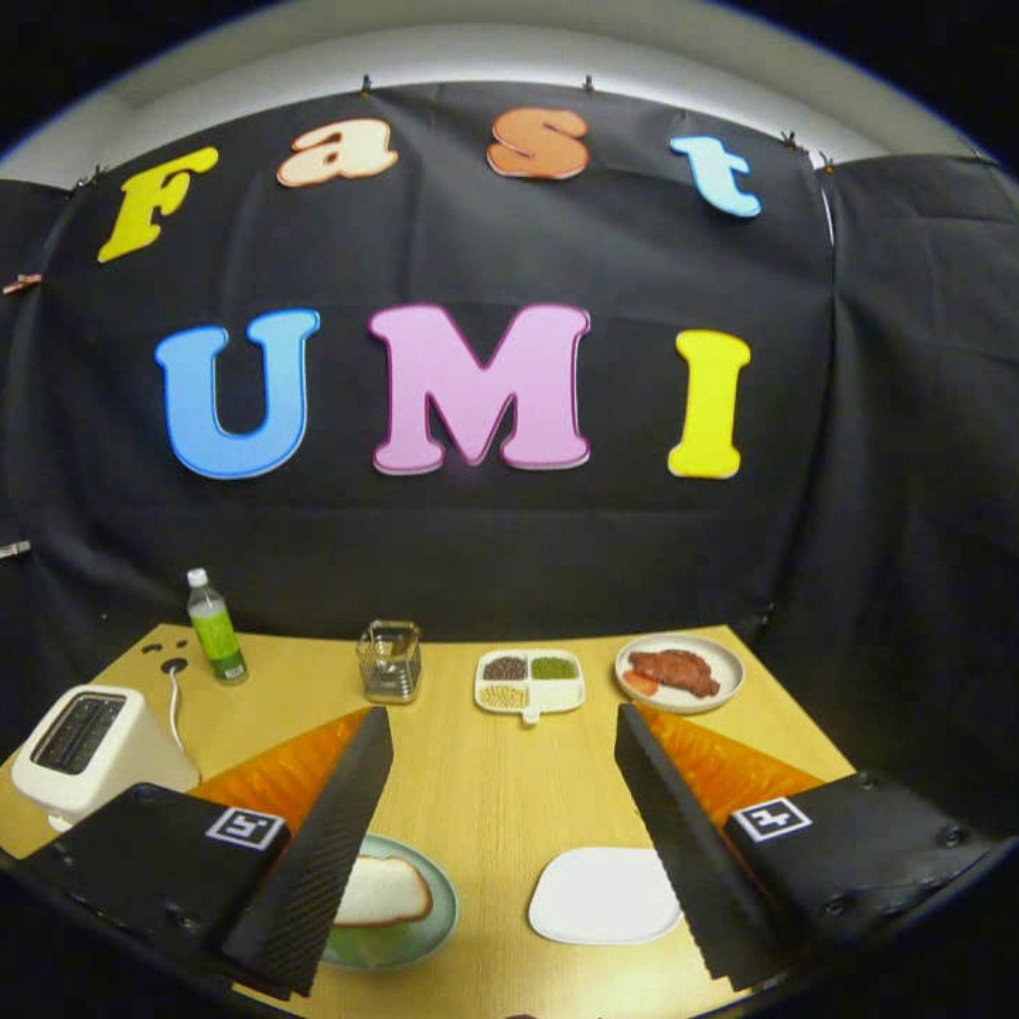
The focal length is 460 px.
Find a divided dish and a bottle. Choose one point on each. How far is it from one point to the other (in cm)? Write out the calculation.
Divided dish: at (530, 684), depth: about 64.6 cm
Bottle: at (212, 629), depth: about 59.8 cm
Difference across the image: about 49.4 cm
Depth difference = 64.6 - 59.8 = 4.8 cm
Straight-line distance = sqrt(difference across the image^2 + depth difference^2) = sqrt(49.4^2 + 4.8^2) = 49.6 cm
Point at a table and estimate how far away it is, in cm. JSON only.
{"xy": [480, 793], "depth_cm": 44.9}
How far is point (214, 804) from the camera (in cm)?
6.7
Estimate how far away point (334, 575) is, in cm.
81.2
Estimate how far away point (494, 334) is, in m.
0.71
